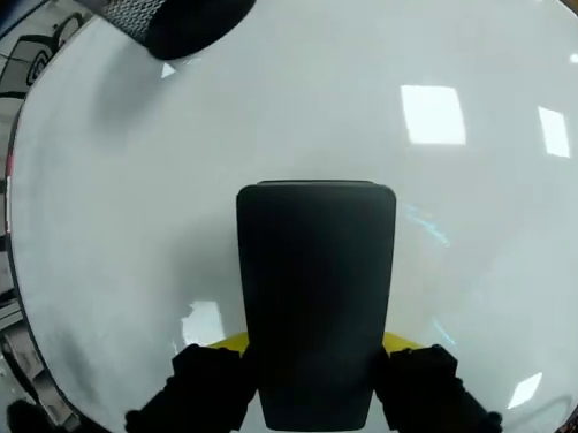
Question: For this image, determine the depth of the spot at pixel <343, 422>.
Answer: 79 millimetres

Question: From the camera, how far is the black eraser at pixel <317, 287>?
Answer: 76 millimetres

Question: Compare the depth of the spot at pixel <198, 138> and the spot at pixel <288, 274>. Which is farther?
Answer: the spot at pixel <198, 138>

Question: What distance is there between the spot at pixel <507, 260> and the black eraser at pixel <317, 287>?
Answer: 105 millimetres

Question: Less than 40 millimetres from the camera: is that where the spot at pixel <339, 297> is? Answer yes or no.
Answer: no

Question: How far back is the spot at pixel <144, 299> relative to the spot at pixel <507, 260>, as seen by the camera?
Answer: 41 millimetres

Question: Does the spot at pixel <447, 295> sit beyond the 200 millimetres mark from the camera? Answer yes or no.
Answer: no

